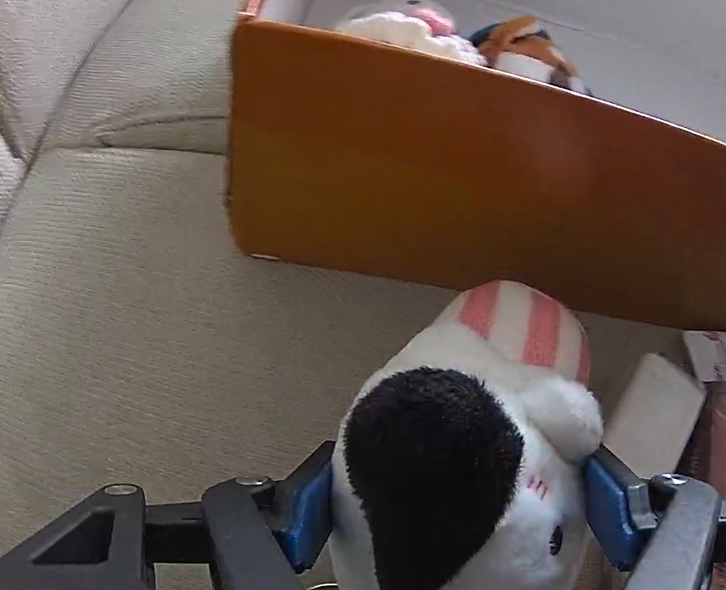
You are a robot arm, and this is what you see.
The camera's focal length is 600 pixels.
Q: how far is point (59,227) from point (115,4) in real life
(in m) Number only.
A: 0.19
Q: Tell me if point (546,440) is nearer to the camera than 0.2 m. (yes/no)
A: Yes.
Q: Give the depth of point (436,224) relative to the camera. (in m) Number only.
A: 0.20
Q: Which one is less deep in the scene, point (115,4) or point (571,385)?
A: point (571,385)
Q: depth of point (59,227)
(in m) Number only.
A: 0.24
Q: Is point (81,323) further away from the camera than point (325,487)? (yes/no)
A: Yes.
